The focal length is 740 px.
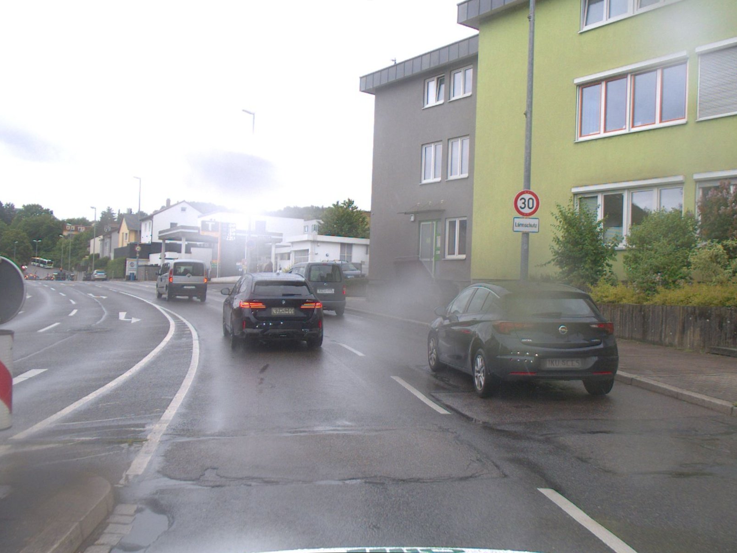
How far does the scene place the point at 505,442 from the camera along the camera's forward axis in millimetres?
8814

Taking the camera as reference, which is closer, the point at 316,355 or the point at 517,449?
the point at 517,449

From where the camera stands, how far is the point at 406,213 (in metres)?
33.0

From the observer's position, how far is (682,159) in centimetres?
2005

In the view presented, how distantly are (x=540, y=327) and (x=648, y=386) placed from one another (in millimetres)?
2623

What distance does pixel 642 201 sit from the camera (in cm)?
2484

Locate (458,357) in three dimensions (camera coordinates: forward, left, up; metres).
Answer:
(10.95, -1.33, -1.13)

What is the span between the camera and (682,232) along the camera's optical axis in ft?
59.2

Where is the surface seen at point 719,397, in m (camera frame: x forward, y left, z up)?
(8.88, -4.19, -1.38)

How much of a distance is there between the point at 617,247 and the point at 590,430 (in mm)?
13184

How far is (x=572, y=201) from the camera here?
23023mm

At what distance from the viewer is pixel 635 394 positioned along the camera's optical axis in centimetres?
922

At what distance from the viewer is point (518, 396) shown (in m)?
8.83

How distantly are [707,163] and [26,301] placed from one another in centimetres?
1862

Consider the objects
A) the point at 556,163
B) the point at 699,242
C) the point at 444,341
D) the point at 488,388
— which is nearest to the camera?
the point at 488,388

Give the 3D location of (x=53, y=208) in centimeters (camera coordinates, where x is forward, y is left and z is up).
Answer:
(488, 207, 43)

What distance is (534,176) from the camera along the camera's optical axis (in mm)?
24318

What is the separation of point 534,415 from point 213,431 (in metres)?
3.65

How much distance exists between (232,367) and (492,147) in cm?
1487

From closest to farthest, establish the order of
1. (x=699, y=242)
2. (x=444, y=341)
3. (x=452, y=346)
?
(x=452, y=346) < (x=444, y=341) < (x=699, y=242)

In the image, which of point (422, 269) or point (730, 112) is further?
point (422, 269)

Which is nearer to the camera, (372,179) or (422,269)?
(422,269)

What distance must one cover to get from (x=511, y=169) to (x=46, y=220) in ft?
71.3
